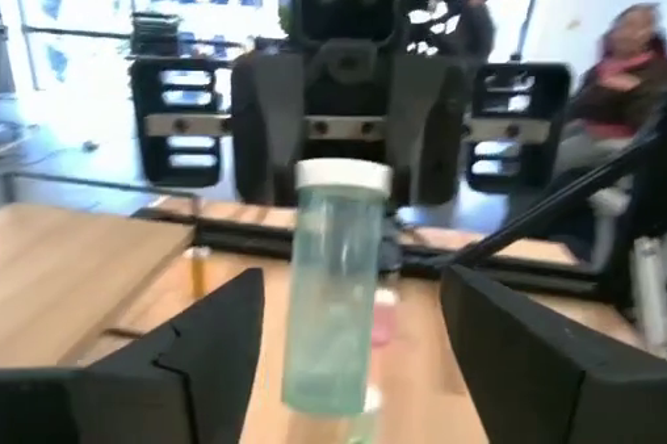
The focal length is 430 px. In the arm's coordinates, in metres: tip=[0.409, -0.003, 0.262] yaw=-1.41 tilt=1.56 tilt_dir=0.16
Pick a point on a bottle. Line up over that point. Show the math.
Bottle: pixel (332, 298)
Going straight down, the gripper lands at: (352, 285)
Offset right in the image ≈ -0.005 m
Offset up in the image ≈ -0.004 m
Image right, in the arm's axes = (cos(yaw), sin(yaw)) = (cos(-1.41), sin(-1.41)) = (0.160, -0.987)
Image up, in the arm's axes = (-sin(yaw), cos(yaw)) = (0.987, 0.160)
Move = offset right · image right + offset up · image up = -0.005 · (0.160, -0.987) + (-0.004) · (0.987, 0.160) = (-0.005, 0.004) m
Goal = tip + move = (0.409, -0.003) + (-0.005, 0.004) = (0.404, 0.001) m
Length of the move = √((-0.005)² + 0.004²) = 0.006 m
Already lined up (within 0.02 m)? 0.006 < 0.02, so yes
